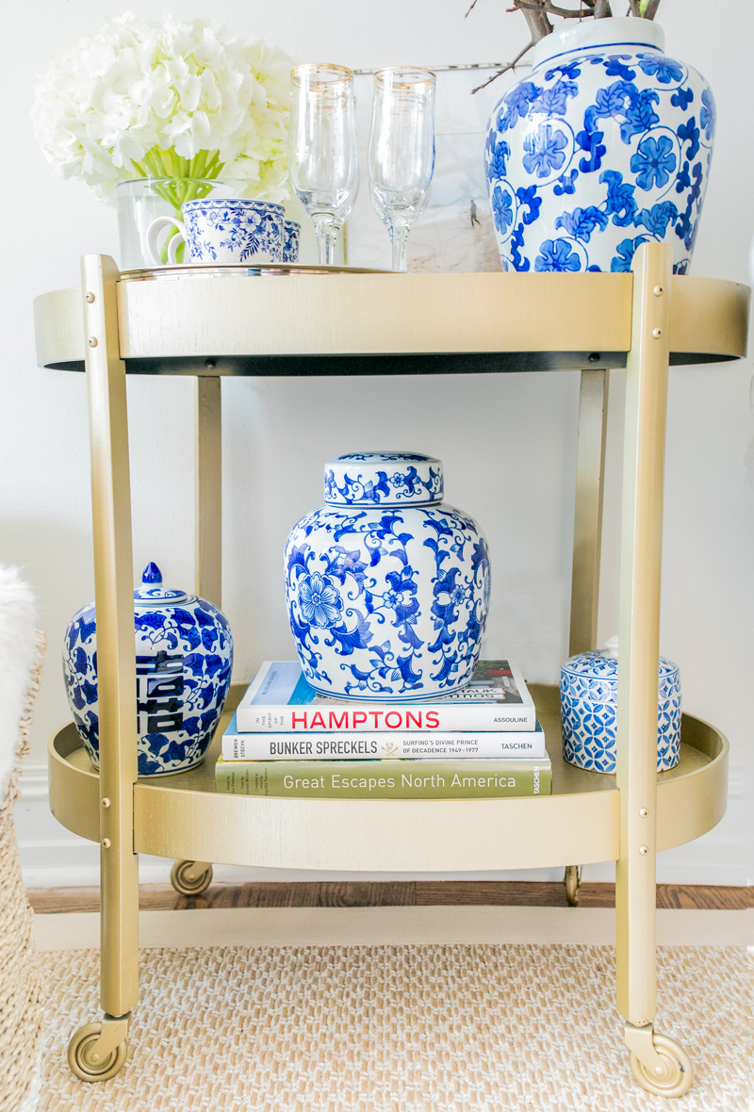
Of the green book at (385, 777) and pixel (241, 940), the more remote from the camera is pixel (241, 940).
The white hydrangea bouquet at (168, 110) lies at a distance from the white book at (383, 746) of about 62.3 centimeters.
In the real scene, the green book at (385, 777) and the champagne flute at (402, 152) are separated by 56.5 centimeters, point to point.
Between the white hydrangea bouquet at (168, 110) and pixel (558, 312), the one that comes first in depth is pixel (558, 312).
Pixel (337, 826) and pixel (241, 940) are 35.0 centimeters apart.
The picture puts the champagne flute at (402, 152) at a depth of 101.0 centimeters.
